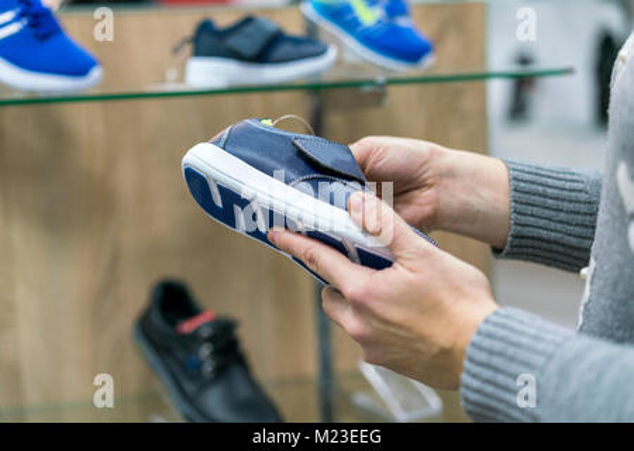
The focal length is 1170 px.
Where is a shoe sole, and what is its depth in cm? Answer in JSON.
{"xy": [274, 207], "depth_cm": 85.1}
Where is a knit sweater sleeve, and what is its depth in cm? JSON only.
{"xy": [551, 216], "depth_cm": 98.6}
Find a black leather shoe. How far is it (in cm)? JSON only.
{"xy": [199, 360], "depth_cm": 120.6}
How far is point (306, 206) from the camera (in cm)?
84.5
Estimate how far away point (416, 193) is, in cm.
103.2
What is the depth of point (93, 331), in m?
1.322
